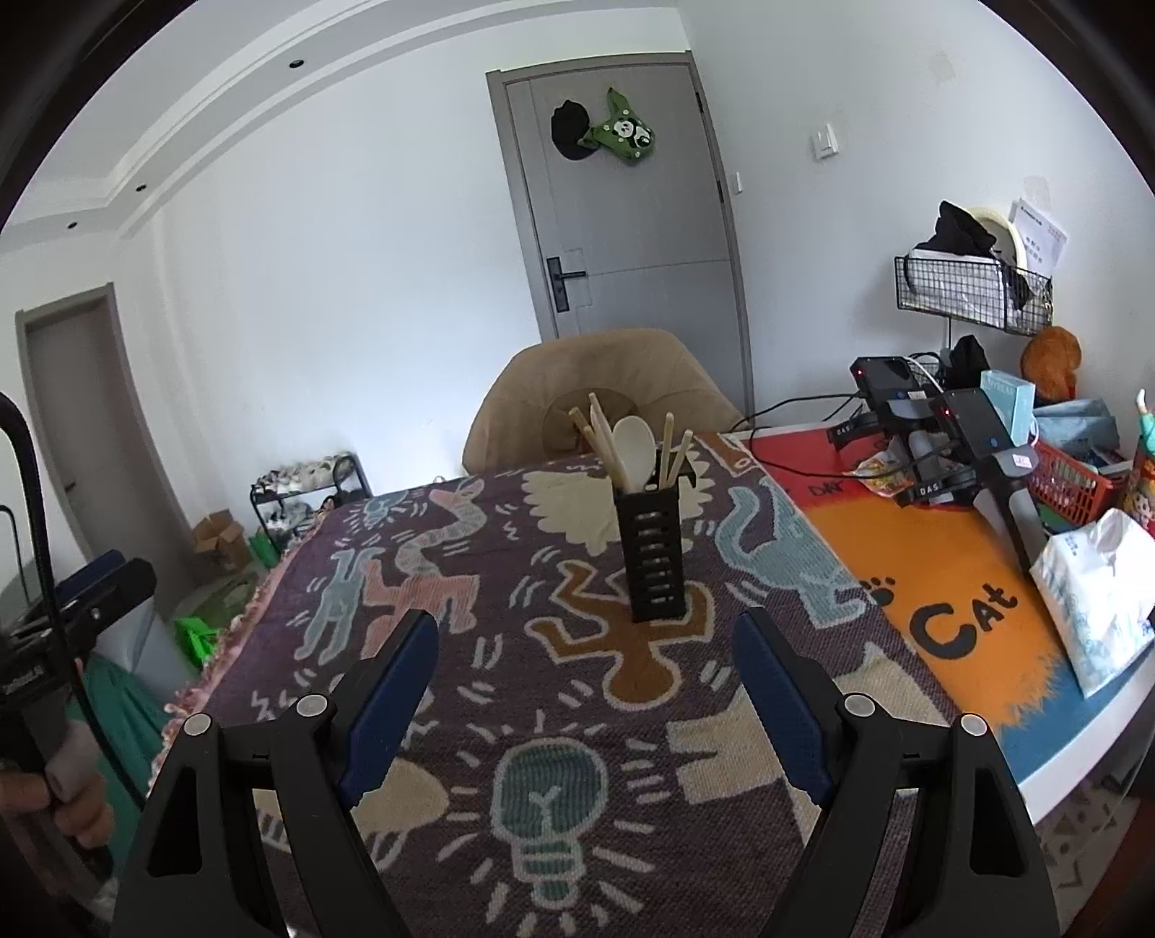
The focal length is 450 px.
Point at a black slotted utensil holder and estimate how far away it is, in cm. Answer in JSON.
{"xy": [647, 516], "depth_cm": 32.1}
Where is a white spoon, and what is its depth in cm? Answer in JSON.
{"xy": [635, 444], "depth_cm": 33.7}
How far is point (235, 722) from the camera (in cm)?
29.7
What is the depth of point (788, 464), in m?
0.569
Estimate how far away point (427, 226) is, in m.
1.526
